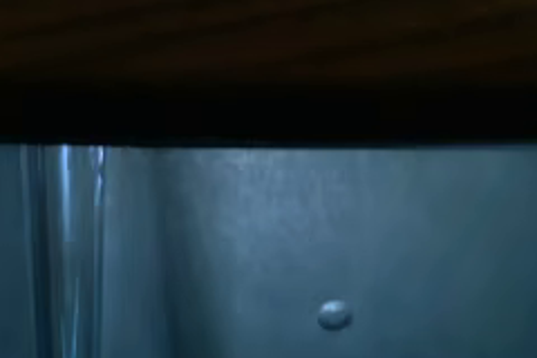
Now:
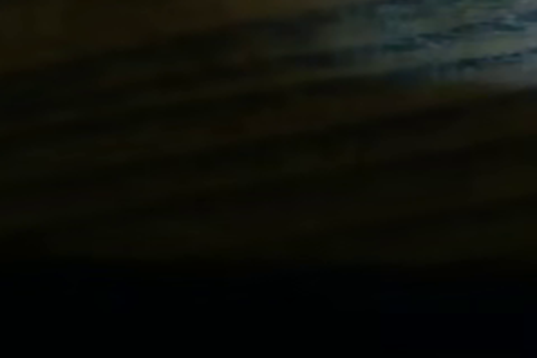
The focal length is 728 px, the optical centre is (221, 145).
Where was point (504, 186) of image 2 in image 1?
[405, 21]
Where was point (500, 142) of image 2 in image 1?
out of view
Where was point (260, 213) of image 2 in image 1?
[238, 41]
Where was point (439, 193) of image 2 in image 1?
[361, 26]
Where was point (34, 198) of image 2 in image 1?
[84, 29]
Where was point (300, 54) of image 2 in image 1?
out of view
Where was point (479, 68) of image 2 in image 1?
out of view
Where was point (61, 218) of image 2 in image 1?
[102, 44]
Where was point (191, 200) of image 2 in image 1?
[190, 30]
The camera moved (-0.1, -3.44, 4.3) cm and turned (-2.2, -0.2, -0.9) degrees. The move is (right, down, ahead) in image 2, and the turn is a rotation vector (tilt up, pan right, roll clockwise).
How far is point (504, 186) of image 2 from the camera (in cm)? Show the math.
Same point in image 1: (405, 21)
Lens distortion: small
Corrected for the turn = (405, 21) rotated by (2.2, 0.2, 0.9) degrees = (411, -5)
Shift in y = -5 - 186 = -191 px
Pixels from centre = -5 - 145 = -150 px
Depth = (focal length · move down - pixels from centre · move ahead) / shift = (728 · (-3.44) - (-150) · 4.3) / (-191) = (-2504.32 - (-645)) / (-191) = -1859.32 / (-191) = 9.7 cm
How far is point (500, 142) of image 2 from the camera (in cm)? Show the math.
Same point in image 1: out of view, so can't triangulate
Depth ≈ 9.3 cm
